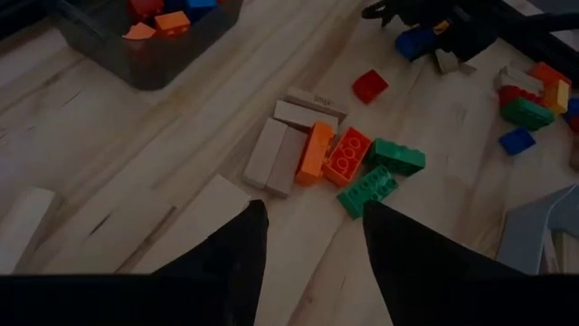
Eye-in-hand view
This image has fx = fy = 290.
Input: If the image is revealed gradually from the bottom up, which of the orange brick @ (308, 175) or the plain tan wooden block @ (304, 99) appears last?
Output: the plain tan wooden block
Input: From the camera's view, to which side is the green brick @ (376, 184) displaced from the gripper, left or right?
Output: right
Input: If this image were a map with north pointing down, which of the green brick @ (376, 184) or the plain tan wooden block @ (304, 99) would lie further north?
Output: the green brick
